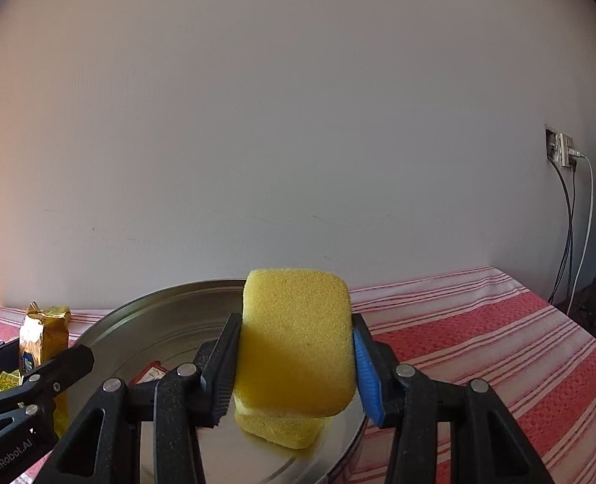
Given point (x=504, y=308) and point (x=230, y=337), the farther one from the lens is point (x=504, y=308).
From where the picture was taken, point (x=392, y=280) is about 15.1 inches away.
The scene depth at point (x=334, y=260) is 14.2 inches.
From the lens, point (x=477, y=163) is about 13.6 inches away.
In camera coordinates, point (x=387, y=287) has a depth of 14.8 inches.
